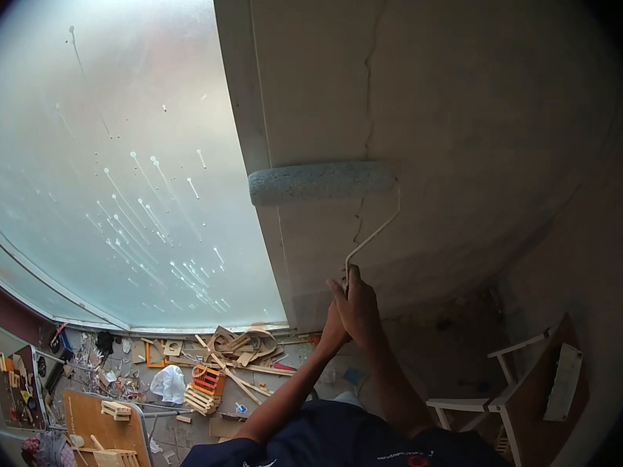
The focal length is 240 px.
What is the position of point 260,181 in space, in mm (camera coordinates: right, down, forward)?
(-73, -76, 334)

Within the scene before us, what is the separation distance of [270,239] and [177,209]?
0.236m

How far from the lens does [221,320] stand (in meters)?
1.312

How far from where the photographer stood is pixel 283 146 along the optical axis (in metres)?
0.341

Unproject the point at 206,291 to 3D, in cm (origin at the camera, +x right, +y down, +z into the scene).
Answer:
(-43.1, 24.0, 89.6)

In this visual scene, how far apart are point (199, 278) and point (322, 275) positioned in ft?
1.483

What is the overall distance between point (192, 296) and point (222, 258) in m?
0.394

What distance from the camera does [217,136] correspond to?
1.212ft

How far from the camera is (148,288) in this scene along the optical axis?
2.713 feet

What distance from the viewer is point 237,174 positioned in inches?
17.71

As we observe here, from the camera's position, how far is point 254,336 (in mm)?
1364

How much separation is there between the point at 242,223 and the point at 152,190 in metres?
0.236

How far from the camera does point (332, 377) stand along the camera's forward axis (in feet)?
4.206

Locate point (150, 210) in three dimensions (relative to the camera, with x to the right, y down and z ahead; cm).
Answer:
(-38.6, -5.5, 47.7)

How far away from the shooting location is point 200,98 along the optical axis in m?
0.300

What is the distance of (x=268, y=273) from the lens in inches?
32.63

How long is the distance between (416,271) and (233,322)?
1112mm
